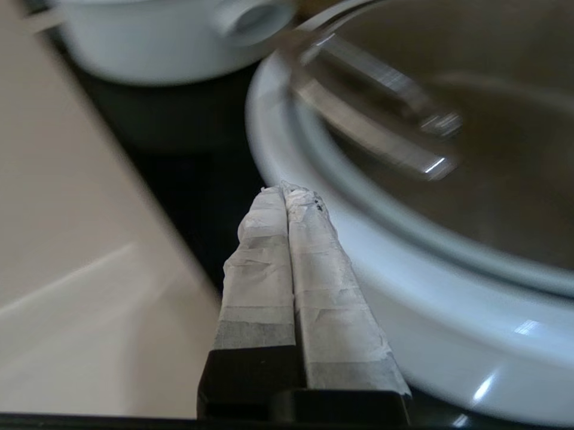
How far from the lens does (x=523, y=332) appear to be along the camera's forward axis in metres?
0.16

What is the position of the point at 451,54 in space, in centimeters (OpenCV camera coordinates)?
(14.6, -14.4, 35.6)

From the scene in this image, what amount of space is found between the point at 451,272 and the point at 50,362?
25.2 cm

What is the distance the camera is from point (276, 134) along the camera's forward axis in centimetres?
22.5

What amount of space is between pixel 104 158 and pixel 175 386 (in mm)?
250

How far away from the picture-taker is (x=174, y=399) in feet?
0.75

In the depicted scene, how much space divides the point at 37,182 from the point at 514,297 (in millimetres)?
397

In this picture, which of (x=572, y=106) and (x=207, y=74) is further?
(x=207, y=74)

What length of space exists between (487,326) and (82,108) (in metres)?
0.46

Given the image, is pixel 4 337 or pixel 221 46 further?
pixel 221 46

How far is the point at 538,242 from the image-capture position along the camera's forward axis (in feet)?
0.98

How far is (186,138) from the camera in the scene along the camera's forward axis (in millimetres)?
399

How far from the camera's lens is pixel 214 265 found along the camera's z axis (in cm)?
29.7

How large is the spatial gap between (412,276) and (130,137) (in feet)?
1.11

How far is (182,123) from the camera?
1.367 feet

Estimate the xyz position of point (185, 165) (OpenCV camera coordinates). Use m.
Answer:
(-0.101, -0.049, 0.372)

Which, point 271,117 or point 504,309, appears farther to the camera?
point 271,117

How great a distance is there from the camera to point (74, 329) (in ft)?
0.85

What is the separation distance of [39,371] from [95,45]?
1.202 ft

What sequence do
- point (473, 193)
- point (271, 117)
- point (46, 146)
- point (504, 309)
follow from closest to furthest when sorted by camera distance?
point (504, 309), point (271, 117), point (473, 193), point (46, 146)

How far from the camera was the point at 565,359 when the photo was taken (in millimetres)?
154

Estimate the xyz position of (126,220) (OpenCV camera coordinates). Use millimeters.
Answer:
(-141, 5, 326)

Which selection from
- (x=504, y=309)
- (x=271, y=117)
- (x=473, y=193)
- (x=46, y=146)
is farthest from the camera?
(x=46, y=146)
